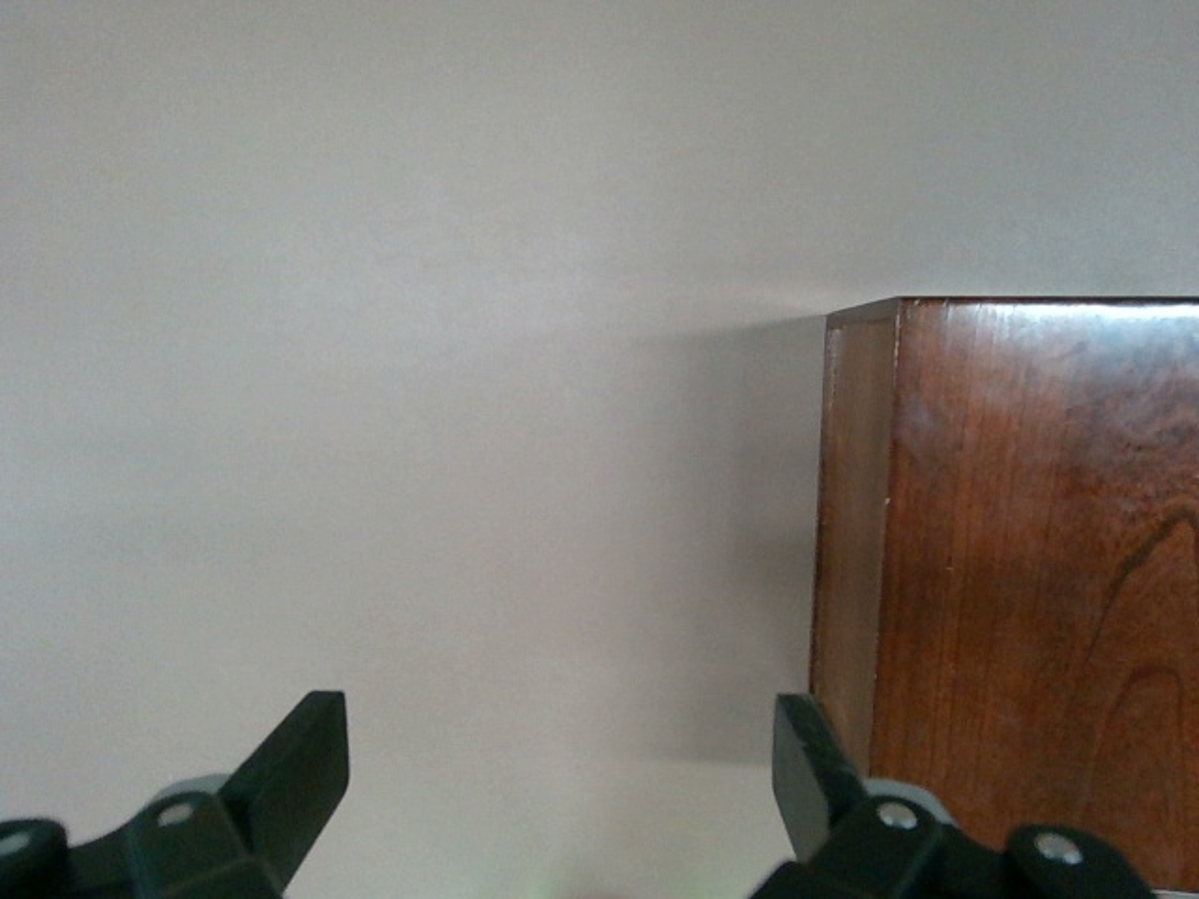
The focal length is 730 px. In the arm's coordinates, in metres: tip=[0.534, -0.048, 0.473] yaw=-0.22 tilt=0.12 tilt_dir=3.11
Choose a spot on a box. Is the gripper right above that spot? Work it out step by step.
Box: at (1031, 579)
Where the gripper would land: (658, 467)
Offset right in the picture: about 0.219 m
Offset up in the picture: about -0.038 m
Picture right, in the arm's axes = (cos(yaw), sin(yaw)) = (cos(-0.22), sin(-0.22)) = (0.976, -0.218)
Picture up, in the arm's axes = (-sin(yaw), cos(yaw)) = (0.218, 0.976)
Move = offset right * picture right + offset up * picture up = 0.219 * (0.976, -0.218) + (-0.038) * (0.218, 0.976) = (0.205, -0.085) m
Goal = tip + move = (0.534, -0.048) + (0.205, -0.085) = (0.739, -0.133) m
Length of the move = sqrt(0.205^2 + (-0.085)^2) = 0.222 m
Lined up (within 0.02 m)? 0.222 >= 0.02, so no
